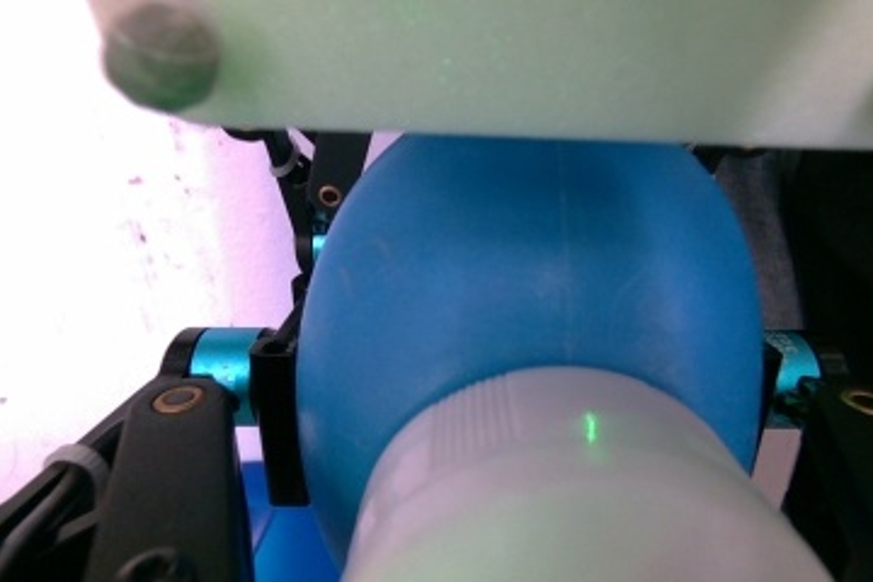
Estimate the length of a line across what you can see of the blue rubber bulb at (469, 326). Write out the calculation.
Actual size ~ 7.2 cm
Edges: (300, 366), (749, 261)
Size in pixels = sqrt((749 - 300)**2 + (366 - 261)**2) = 461 px
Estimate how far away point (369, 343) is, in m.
0.077
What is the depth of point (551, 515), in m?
0.051
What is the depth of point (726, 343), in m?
0.076
